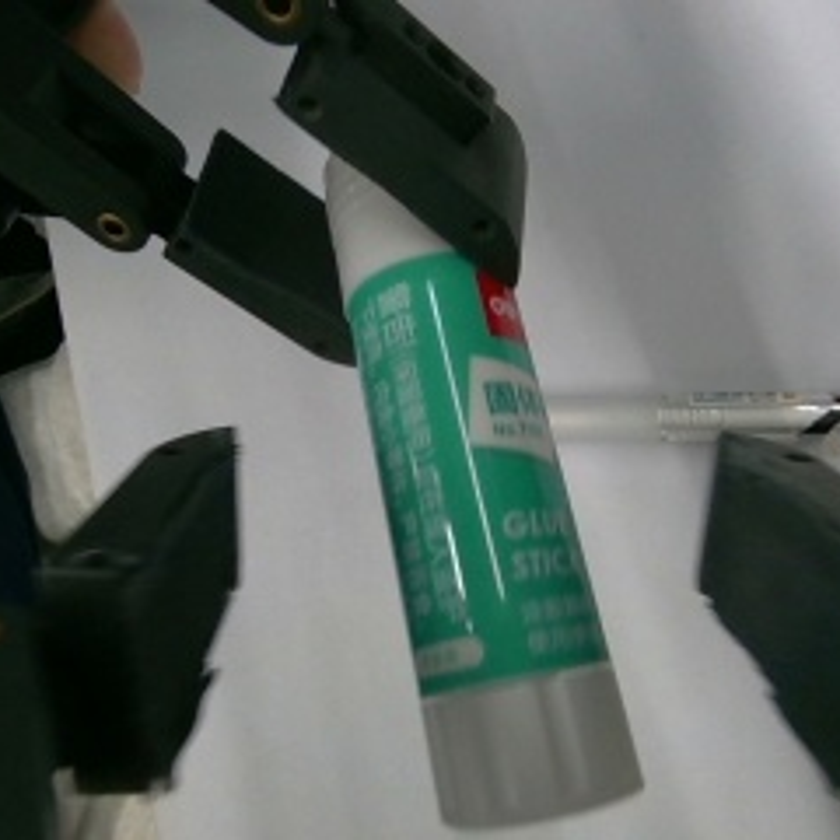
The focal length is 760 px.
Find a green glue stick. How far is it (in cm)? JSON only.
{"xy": [523, 698], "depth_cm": 7.0}
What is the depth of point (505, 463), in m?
0.078
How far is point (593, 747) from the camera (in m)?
0.069
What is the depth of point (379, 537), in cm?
21.6
